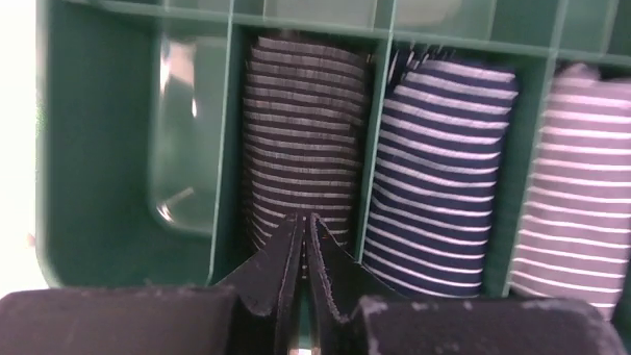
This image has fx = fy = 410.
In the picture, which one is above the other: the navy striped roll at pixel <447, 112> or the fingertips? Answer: In the picture, the navy striped roll at pixel <447, 112> is above the fingertips.
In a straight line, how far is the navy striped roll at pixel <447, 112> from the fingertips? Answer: My estimate: 3 in.
